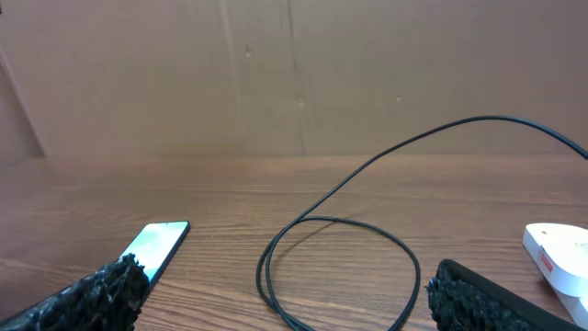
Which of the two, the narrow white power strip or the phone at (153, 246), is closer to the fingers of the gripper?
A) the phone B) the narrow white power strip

B)

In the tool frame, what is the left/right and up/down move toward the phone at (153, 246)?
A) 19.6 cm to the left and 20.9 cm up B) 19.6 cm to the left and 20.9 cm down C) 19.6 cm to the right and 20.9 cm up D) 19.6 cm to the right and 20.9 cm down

B)

